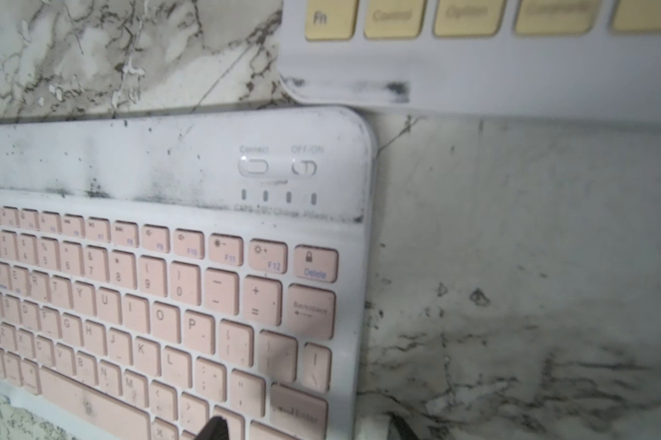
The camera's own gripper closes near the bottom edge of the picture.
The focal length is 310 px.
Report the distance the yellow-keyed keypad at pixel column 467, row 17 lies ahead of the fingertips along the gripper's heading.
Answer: 2.5 centimeters
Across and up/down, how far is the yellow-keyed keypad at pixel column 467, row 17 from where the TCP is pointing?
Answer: Right 3.6 centimeters / up 10.4 centimeters
